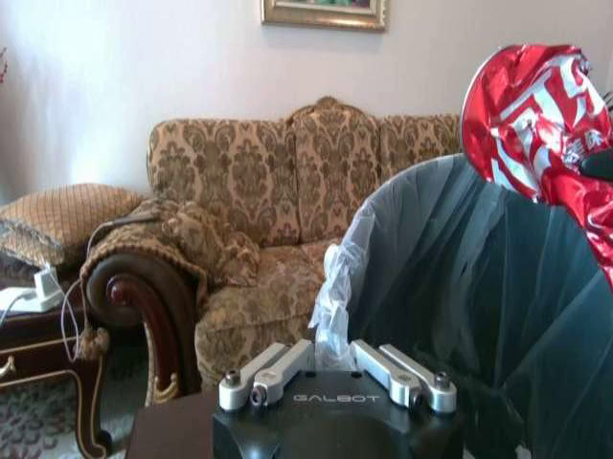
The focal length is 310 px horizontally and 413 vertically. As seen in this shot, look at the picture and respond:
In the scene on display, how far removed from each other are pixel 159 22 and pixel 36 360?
1.348m

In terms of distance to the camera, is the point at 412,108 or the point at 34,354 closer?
the point at 34,354

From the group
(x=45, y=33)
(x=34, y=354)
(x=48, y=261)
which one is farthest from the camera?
(x=45, y=33)

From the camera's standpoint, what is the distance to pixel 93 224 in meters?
1.316

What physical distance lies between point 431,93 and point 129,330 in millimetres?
2139

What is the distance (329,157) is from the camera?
177.8 centimetres

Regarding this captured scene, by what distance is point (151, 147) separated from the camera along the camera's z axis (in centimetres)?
152.0

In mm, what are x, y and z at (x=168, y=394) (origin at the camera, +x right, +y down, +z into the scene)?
(-502, 424, 1084)

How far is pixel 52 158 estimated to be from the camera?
1.654 m

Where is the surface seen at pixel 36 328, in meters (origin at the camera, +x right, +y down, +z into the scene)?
(-0.932, 0.242, 1.046)

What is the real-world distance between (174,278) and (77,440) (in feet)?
2.001

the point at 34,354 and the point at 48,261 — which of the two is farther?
the point at 48,261

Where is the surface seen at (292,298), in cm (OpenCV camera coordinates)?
(-7.1, 18.7, 118.9)

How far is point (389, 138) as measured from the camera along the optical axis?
1880mm

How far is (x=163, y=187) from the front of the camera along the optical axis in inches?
60.48

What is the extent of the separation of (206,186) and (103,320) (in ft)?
2.280

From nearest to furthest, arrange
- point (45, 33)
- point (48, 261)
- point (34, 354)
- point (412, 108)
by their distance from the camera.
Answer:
point (34, 354)
point (48, 261)
point (45, 33)
point (412, 108)

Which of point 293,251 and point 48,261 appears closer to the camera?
point 48,261

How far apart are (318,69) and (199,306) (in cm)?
136.1

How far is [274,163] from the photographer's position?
5.522 ft

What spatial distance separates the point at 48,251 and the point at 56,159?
2.083 ft

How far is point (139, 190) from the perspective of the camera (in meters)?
1.789

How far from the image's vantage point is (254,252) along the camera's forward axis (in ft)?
4.614
